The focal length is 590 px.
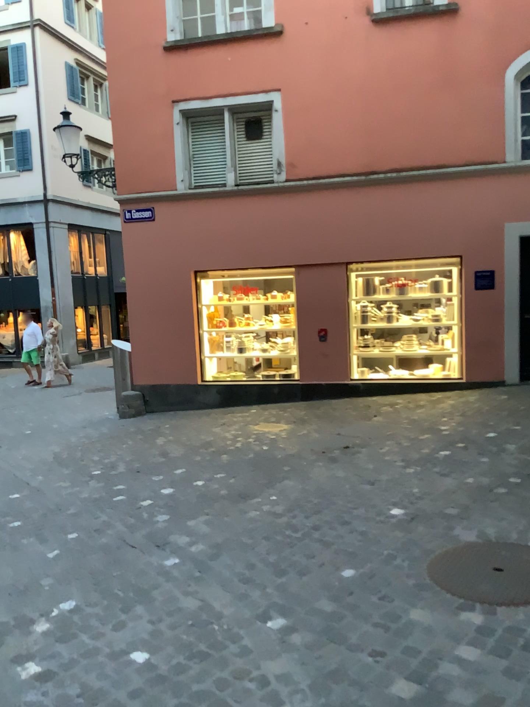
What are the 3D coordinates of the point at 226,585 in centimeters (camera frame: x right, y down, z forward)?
(-20, 129, 316)

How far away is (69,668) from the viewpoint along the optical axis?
249 cm

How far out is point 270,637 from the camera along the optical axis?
2613 millimetres

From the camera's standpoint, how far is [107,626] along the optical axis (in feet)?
9.25

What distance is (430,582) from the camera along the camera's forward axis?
299cm

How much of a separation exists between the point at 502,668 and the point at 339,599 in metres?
0.84

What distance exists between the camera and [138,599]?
3.09m

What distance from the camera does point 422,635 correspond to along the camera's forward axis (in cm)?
253

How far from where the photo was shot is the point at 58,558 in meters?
3.79

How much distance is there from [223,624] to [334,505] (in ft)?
5.42

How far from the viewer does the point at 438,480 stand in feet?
14.9

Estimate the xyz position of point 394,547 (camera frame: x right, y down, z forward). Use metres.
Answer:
(0.77, 1.18, 3.45)

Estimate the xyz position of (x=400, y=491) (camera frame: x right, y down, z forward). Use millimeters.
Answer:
(1018, 1088, 4391)

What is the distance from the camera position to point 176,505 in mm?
4680
